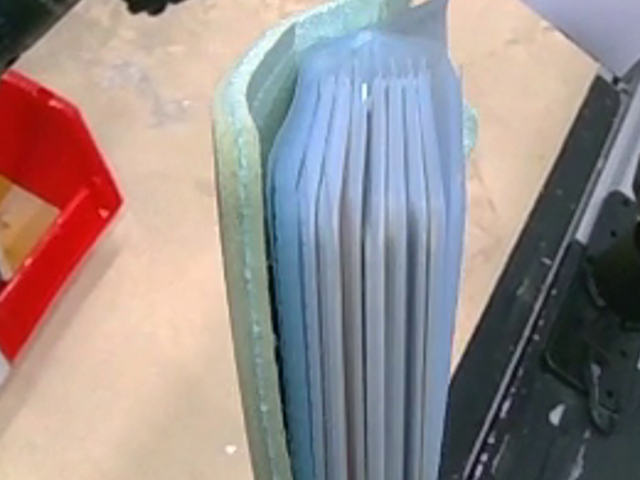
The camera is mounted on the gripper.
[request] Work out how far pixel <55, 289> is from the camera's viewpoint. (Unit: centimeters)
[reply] Around 51.0 centimeters.
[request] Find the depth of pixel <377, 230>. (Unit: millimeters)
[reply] Around 89 millimeters.
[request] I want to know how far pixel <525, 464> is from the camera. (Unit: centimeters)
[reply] Around 59.9 centimeters.
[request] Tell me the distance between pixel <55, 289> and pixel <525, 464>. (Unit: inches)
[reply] Around 12.0 inches.
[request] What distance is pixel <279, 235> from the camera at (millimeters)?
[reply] Around 88 millimeters.
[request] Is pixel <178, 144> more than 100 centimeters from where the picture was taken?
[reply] No.
